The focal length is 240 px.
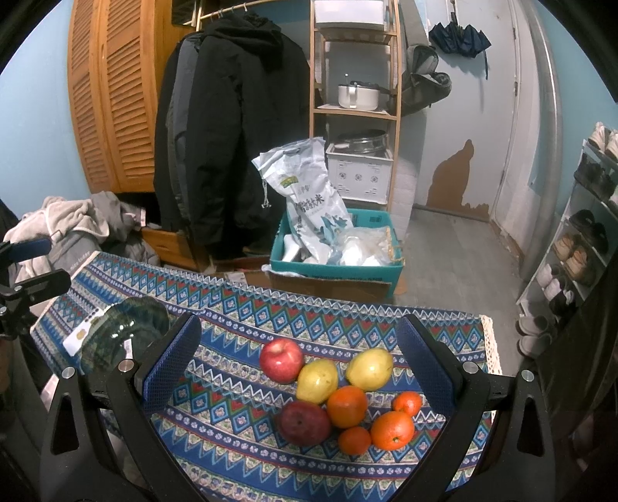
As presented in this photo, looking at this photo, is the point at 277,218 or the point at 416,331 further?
the point at 277,218

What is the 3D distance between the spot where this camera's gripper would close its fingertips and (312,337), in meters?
0.315

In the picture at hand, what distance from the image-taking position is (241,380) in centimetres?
34.9

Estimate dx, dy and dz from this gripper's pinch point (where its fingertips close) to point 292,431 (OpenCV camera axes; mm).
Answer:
(-10, 200, 115)

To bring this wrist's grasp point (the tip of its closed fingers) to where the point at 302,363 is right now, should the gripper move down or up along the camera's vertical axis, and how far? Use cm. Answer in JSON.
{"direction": "down", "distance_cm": 13.7}

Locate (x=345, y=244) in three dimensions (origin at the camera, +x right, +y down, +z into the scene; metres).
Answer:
(0.126, -0.016, 0.638)

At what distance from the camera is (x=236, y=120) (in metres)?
0.578

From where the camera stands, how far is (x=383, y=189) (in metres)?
0.751

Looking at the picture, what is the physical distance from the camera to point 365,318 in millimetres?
428

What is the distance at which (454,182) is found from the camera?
1.364 metres

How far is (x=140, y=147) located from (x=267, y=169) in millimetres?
597

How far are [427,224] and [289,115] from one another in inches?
45.83

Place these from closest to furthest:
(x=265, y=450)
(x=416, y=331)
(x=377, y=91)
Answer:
(x=416, y=331)
(x=265, y=450)
(x=377, y=91)

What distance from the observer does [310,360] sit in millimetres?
385

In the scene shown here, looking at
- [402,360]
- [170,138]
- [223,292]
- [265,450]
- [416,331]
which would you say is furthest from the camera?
[170,138]

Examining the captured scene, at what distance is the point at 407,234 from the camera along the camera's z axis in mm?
1314

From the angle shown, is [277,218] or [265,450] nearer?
[265,450]

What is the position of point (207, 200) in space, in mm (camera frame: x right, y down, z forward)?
(-271, -147, 666)

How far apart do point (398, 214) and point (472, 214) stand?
0.861m

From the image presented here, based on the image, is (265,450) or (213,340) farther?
(213,340)

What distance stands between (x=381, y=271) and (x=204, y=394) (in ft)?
1.593

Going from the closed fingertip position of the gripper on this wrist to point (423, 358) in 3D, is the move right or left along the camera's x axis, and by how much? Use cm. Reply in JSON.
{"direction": "right", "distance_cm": 4.9}

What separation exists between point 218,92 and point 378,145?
0.580m

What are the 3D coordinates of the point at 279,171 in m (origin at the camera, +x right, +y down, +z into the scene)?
(-0.050, -0.203, 0.593)

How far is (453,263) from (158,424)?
1.363m

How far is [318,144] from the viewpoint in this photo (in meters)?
0.642

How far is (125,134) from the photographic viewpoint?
69.7cm
